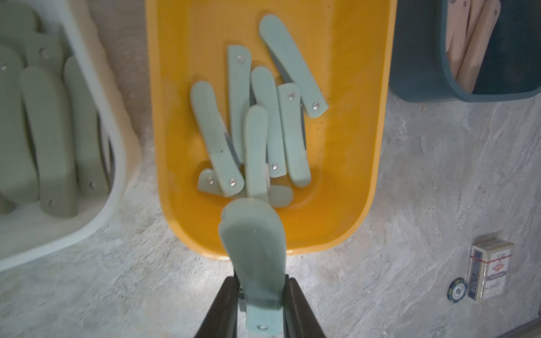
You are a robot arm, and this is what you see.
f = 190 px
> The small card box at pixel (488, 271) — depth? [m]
0.289
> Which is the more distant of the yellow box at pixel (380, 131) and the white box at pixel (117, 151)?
yellow box
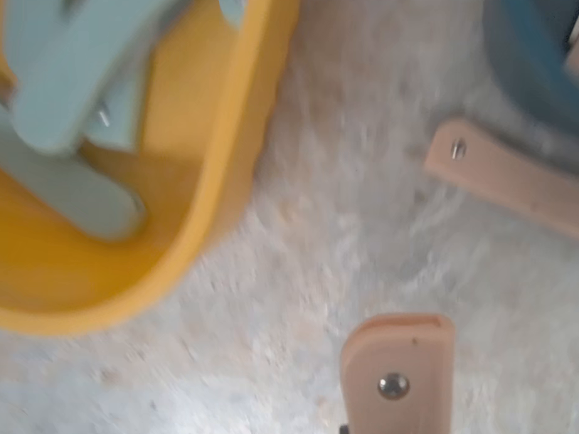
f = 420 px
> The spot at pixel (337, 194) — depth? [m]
0.181
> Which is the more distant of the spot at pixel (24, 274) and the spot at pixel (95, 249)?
spot at pixel (95, 249)
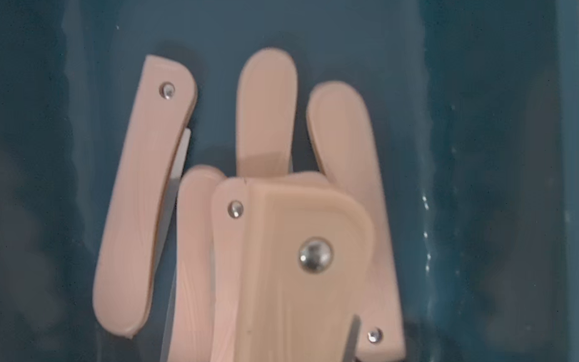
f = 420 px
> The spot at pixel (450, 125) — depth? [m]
0.159
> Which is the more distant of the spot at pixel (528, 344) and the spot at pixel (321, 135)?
spot at pixel (321, 135)
